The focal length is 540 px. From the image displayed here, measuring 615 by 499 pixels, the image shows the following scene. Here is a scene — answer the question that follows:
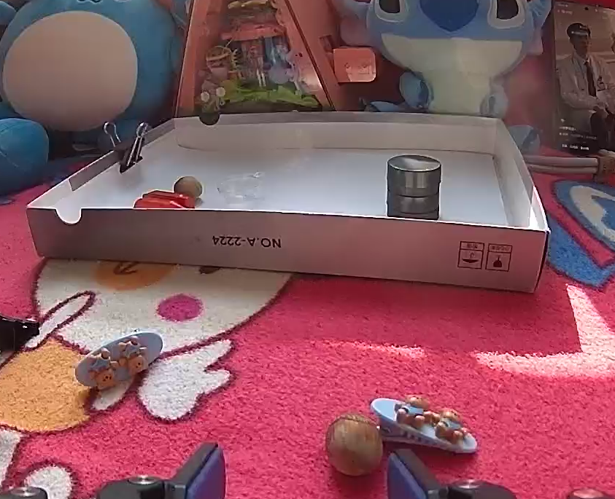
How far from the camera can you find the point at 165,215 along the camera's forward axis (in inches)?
11.28

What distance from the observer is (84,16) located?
474 mm

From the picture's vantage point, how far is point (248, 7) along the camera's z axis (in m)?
0.483

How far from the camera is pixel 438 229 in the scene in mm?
256

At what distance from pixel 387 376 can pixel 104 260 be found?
0.189m

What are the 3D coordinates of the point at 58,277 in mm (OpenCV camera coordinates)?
(-148, 14, 302)

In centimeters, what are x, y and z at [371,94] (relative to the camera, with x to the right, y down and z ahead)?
(6.0, -14.9, 50.2)

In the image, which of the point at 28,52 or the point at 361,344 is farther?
the point at 28,52

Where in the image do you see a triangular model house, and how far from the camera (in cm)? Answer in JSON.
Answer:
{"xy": [250, 30], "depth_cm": 49.2}

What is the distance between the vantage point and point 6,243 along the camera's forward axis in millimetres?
351

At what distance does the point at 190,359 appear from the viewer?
0.744 feet

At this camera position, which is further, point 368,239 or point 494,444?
point 368,239

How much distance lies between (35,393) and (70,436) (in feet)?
0.120

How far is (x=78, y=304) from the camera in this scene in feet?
0.888

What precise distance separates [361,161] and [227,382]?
27.2 cm

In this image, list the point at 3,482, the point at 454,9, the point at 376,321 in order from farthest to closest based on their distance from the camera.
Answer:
1. the point at 454,9
2. the point at 376,321
3. the point at 3,482

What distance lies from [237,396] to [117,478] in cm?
5.8

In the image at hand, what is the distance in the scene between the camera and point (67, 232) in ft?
1.007
